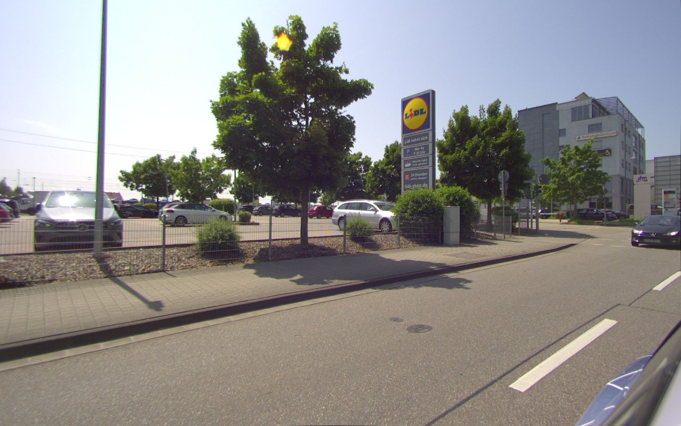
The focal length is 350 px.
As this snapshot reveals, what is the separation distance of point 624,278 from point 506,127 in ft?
57.0

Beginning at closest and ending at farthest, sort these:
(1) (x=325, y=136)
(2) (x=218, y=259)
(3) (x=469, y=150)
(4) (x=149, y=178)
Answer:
(2) (x=218, y=259) < (1) (x=325, y=136) < (3) (x=469, y=150) < (4) (x=149, y=178)

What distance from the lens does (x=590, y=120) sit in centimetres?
5924

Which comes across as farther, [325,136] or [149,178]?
[149,178]

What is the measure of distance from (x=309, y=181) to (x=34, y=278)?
19.7 feet

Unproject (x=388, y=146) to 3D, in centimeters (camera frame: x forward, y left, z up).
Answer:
(3726, -555, 632)

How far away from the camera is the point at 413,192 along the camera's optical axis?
13.8 meters

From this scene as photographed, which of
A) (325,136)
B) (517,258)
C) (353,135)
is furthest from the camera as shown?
(517,258)

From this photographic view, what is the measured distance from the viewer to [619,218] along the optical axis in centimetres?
3775

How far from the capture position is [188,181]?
2967 centimetres

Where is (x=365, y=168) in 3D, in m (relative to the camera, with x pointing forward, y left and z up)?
(43.17, -3.68, 4.80)

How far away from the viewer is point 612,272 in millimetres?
8641

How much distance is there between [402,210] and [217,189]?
2119cm

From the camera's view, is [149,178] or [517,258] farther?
[149,178]

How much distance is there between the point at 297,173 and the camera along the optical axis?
9033mm

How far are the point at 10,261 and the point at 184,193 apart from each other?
25.4 metres

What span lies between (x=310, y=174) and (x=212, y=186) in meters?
22.4

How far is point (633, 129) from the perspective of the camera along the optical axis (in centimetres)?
6304

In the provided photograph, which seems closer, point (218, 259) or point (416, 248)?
point (218, 259)

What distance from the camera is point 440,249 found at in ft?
38.0

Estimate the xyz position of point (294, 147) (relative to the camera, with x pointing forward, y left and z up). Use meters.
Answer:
(8.43, 1.00, 1.42)

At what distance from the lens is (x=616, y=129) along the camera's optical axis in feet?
185

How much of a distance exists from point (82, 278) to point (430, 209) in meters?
11.0
